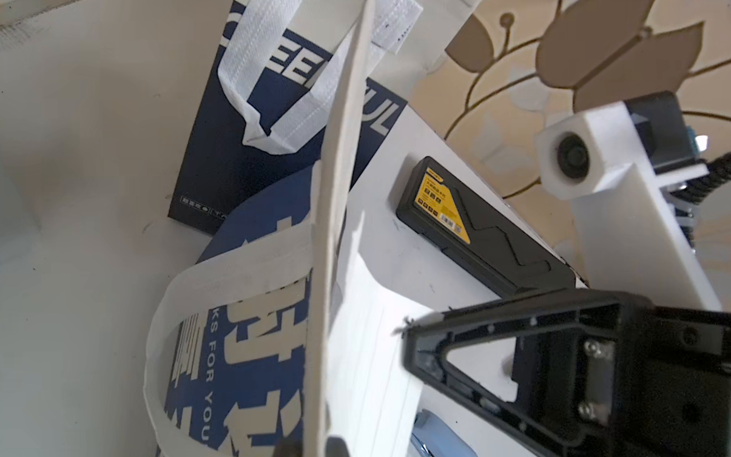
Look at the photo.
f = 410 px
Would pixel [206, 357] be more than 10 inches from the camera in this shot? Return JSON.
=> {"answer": false}
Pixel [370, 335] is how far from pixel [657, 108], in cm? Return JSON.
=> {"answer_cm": 15.3}
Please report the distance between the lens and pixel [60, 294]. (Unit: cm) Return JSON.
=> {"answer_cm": 26.8}
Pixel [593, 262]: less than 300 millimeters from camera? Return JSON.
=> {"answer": true}
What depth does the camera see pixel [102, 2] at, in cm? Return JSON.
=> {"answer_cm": 38.3}
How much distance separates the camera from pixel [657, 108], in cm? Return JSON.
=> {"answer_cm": 19.3}
